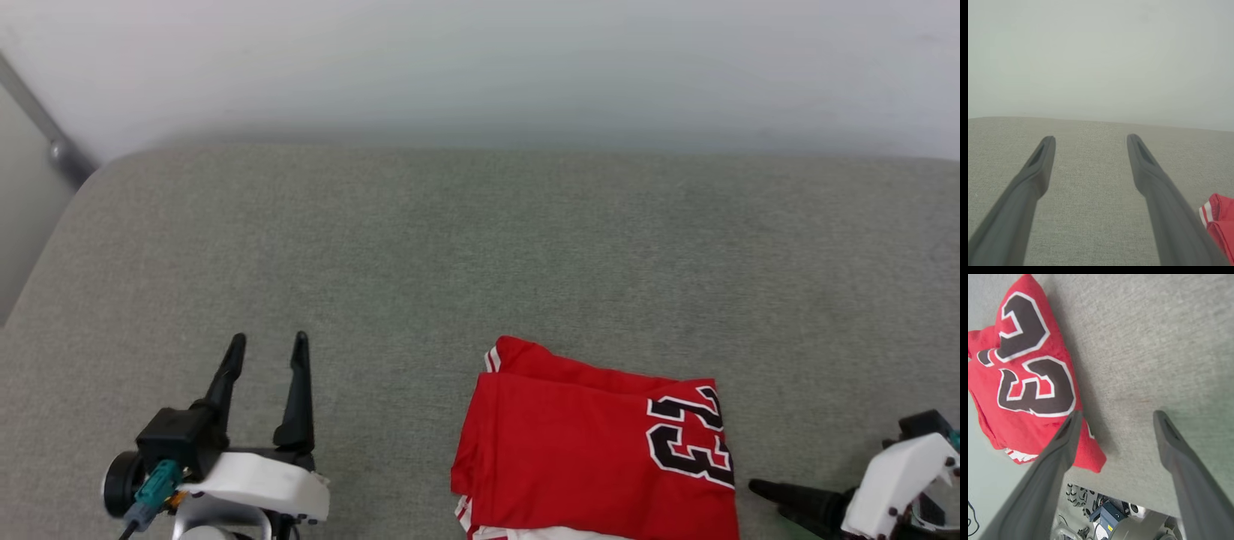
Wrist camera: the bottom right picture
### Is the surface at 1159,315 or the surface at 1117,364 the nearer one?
the surface at 1159,315

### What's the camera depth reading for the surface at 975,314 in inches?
10.8 inches

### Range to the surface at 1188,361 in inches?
3.4 inches

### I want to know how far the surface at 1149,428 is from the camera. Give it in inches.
4.6 inches

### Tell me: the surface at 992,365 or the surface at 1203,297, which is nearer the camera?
the surface at 1203,297

